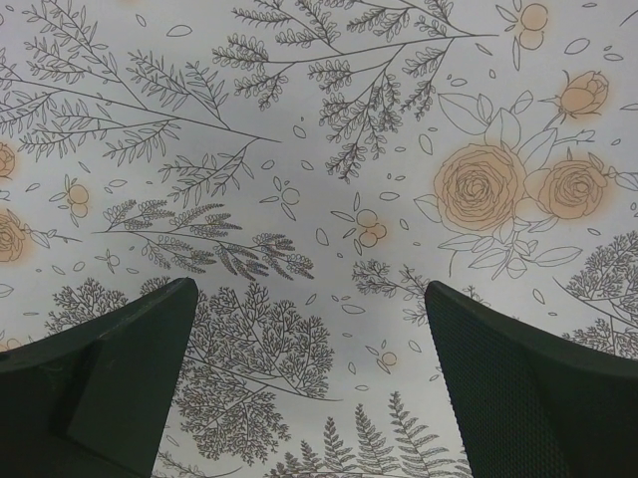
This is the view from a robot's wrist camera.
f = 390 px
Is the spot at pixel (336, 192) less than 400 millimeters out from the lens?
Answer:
yes
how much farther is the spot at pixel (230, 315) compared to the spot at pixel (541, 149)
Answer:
around 30 millimeters
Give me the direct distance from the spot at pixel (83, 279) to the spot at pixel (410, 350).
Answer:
around 171 millimeters
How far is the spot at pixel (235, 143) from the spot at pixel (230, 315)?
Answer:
around 85 millimeters
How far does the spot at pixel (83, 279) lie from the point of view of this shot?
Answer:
around 202 millimeters
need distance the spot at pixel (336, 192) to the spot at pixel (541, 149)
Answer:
around 91 millimeters
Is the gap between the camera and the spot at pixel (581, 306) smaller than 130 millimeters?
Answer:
no
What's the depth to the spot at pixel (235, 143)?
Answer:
around 180 millimeters
